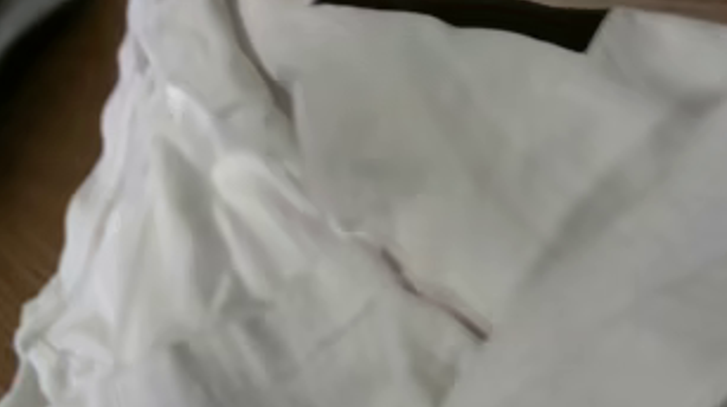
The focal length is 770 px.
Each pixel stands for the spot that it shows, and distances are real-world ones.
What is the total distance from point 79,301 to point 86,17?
136 mm

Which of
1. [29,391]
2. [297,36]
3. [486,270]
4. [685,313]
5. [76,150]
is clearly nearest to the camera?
[685,313]

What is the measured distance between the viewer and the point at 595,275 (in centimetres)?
16.5

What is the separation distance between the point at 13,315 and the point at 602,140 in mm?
308

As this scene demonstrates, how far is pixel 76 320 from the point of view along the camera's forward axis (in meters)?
0.315

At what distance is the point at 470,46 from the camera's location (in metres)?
0.190

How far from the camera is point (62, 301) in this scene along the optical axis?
0.332 metres

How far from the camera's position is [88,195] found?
0.330 meters

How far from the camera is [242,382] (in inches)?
9.27

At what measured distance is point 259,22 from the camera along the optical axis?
9.52 inches

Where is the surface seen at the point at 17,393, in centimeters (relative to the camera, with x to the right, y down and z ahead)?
(-14.7, 8.1, 31.6)

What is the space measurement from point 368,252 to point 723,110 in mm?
92

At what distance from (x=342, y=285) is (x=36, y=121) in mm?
238

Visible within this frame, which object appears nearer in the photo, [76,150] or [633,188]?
[633,188]

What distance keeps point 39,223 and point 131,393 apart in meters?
0.139

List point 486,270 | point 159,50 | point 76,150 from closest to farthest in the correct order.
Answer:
point 486,270, point 159,50, point 76,150

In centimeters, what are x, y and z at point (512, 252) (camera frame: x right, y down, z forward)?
(3.4, 1.1, 17.7)

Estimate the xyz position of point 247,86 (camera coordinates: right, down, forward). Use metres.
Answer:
(-0.036, -0.036, 0.240)

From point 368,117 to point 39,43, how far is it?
0.805ft

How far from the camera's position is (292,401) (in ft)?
0.734

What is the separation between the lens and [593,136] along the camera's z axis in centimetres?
17.3

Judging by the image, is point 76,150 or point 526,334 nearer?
point 526,334

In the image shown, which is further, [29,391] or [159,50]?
[29,391]
